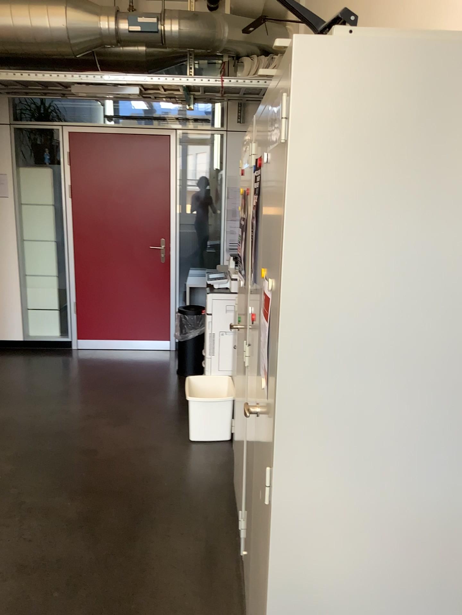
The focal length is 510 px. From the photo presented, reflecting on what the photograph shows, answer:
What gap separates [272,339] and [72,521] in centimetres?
185

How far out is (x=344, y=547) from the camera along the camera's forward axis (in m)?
1.17

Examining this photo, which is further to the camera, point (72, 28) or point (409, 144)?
point (72, 28)

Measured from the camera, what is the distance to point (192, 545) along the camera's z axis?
236cm

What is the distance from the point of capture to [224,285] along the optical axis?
128 inches

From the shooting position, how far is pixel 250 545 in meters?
2.17

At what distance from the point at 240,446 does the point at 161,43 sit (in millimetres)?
2910

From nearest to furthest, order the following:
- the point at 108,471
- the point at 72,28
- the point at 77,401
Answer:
the point at 108,471
the point at 72,28
the point at 77,401

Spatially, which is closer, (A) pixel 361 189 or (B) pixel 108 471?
(A) pixel 361 189

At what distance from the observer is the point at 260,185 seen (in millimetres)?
1678

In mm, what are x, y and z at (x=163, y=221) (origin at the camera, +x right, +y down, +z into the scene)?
(-641, -770, 4938)

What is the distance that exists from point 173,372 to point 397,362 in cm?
357

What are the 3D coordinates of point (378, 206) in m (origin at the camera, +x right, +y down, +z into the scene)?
(0.29, -0.19, 1.01)

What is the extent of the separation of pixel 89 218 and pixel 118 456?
2.57 metres

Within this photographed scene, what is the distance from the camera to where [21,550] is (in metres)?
2.30

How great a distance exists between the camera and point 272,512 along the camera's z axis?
3.80 feet

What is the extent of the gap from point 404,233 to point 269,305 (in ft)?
1.21

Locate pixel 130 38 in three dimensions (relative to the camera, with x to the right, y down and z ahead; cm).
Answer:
(-70, -183, 356)

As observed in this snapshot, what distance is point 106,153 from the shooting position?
481 cm

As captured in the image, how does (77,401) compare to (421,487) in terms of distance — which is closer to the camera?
(421,487)

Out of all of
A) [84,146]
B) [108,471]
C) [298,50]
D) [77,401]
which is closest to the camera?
[298,50]

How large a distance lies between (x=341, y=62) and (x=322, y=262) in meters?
0.38

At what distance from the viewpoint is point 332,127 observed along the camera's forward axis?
980 mm
